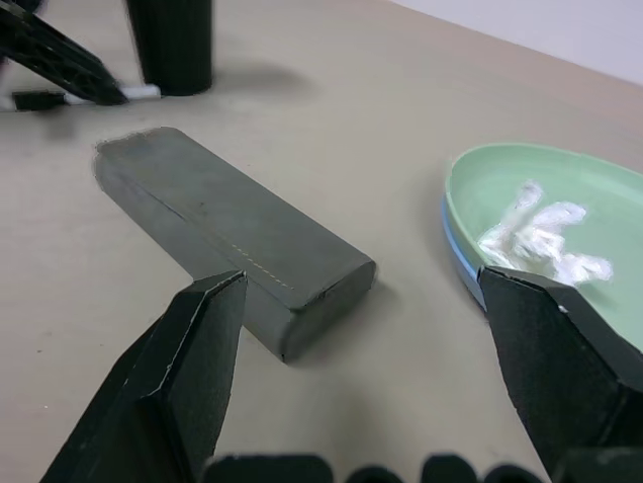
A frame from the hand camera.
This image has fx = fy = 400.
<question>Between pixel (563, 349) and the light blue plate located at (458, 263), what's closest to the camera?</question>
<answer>pixel (563, 349)</answer>
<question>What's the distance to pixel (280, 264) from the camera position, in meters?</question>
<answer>0.158 meters</answer>
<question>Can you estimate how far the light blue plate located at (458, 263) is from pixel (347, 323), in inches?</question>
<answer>2.4 inches</answer>
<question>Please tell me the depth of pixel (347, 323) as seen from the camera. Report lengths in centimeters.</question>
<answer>17.7 centimeters</answer>
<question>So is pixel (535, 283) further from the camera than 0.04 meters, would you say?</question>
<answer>yes</answer>
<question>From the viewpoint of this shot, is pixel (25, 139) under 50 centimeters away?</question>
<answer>yes</answer>
